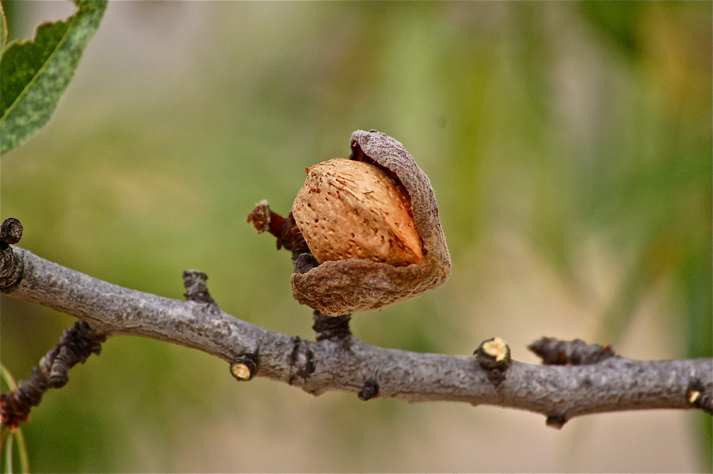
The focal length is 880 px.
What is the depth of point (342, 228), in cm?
17.4
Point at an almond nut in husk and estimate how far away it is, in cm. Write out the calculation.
Position in the image: (383, 217)
Edge pixels: (358, 310), (381, 133)
Span in pixels = sqrt((381 - 358)^2 + (310 - 133)^2) = 178 px
Physical span: about 3.6 cm
Distance = focal length * physical span / span in pixels = 880 * 3.6 / 178 = 17.8 cm
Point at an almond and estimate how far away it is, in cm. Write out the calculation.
Position in the image: (356, 214)
Edge pixels: (302, 187), (422, 252)
Span in pixels = sqrt((422 - 302)^2 + (252 - 187)^2) = 136 px
Physical span: about 2.7 cm
Distance = focal length * physical span / span in pixels = 880 * 2.7 / 136 = 17.5 cm
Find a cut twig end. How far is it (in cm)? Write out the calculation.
Position in the image: (494, 359)
Edge pixels: (490, 339), (499, 384)
Span in pixels = sqrt((499 - 490)^2 + (384 - 339)^2) = 46 px
Physical span: about 1.1 cm
Distance = focal length * physical span / span in pixels = 880 * 1.1 / 46 = 21.0 cm
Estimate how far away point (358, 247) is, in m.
0.17
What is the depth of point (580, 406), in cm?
22.9
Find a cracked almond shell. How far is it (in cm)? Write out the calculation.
Position in the image: (371, 274)
Edge pixels: (349, 313), (414, 162)
Span in pixels = sqrt((414 - 349)^2 + (313 - 162)^2) = 164 px
Physical span: about 3.3 cm
Distance = focal length * physical span / span in pixels = 880 * 3.3 / 164 = 17.7 cm
